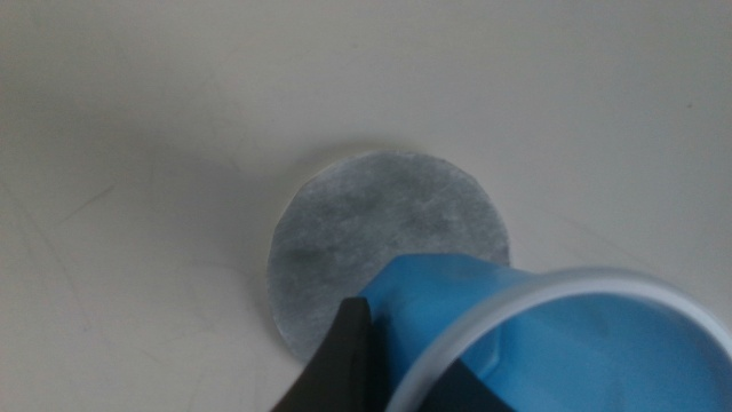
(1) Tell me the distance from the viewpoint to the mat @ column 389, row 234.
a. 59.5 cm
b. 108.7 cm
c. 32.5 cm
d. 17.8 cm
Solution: d
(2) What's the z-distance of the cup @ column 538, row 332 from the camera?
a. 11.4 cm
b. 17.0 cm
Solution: b
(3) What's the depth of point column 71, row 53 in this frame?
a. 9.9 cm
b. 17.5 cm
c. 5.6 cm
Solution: b
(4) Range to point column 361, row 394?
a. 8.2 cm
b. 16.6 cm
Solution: a
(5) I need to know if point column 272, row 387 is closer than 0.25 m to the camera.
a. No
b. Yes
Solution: b
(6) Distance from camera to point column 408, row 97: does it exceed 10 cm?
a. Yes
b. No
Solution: a
